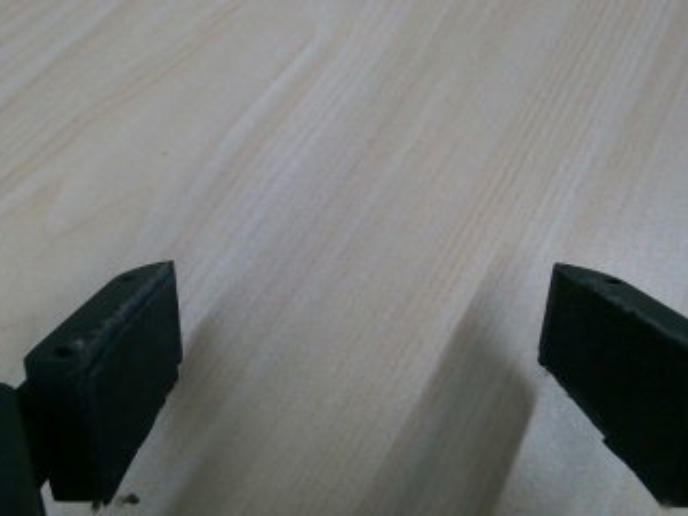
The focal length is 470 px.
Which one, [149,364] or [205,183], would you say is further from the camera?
[205,183]

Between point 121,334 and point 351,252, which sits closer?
point 121,334

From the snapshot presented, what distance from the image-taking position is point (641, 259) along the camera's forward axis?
12.4cm

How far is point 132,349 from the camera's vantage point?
0.228 feet

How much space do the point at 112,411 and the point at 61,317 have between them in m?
0.054

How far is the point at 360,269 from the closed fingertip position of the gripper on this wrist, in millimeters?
5

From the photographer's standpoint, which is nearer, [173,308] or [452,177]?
[173,308]

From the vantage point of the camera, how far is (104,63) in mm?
135

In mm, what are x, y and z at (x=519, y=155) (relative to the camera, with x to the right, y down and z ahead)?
(49, -29, 134)

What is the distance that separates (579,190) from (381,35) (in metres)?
0.076

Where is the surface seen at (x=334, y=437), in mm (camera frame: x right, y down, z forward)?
(-2, 39, 101)

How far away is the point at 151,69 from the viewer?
0.136 m

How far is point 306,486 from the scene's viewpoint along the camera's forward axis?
97mm

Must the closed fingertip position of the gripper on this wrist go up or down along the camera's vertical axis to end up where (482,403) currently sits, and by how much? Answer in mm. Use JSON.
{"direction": "down", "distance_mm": 26}

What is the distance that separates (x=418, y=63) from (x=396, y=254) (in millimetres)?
65

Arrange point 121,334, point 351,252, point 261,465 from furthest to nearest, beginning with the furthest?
point 351,252, point 261,465, point 121,334

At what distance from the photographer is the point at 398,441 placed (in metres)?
0.102

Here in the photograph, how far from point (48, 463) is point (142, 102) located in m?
0.103

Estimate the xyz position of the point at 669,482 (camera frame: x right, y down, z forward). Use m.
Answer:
(0.046, 0.032, 0.069)

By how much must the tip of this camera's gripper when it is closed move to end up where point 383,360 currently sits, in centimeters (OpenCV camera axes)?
(0.5, 1.7, -0.5)

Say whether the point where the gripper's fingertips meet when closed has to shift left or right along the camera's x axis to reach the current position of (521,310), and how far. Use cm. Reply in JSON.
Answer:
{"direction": "right", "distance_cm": 3.9}

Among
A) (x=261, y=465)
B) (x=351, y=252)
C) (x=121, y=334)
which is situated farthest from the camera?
(x=351, y=252)

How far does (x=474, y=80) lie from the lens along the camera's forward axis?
0.472 feet

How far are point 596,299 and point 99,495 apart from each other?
0.082 meters

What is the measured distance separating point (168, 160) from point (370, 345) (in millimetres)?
73

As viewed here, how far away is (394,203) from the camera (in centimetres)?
12.4

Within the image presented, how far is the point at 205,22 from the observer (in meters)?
0.144
